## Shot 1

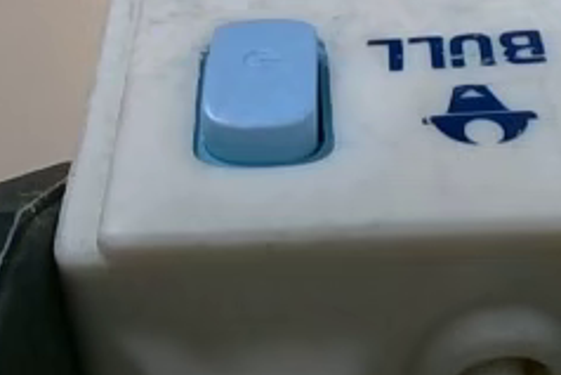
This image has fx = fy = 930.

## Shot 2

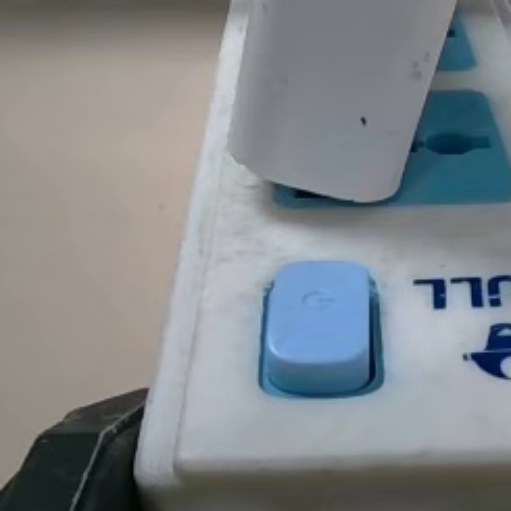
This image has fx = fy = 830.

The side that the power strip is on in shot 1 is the right.
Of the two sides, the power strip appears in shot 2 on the right.
